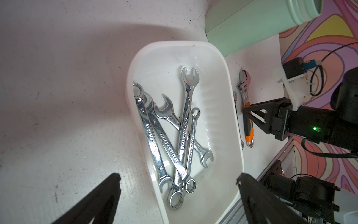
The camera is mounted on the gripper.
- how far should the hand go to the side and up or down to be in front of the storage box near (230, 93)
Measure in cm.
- 8.7 centimeters right; 1.6 centimeters up
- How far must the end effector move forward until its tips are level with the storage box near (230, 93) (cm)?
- 14.0 centimeters
